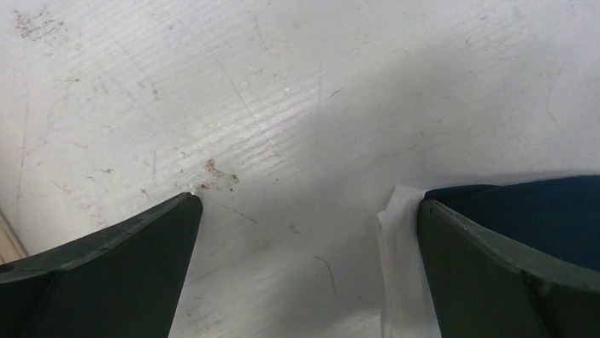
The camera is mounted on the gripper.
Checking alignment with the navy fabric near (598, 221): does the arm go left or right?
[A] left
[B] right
B
